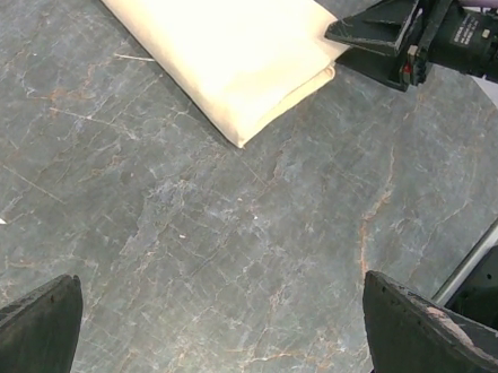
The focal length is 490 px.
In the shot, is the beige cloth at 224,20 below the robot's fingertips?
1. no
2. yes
1

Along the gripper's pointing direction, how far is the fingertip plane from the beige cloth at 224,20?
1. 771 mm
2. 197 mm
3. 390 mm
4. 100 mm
3

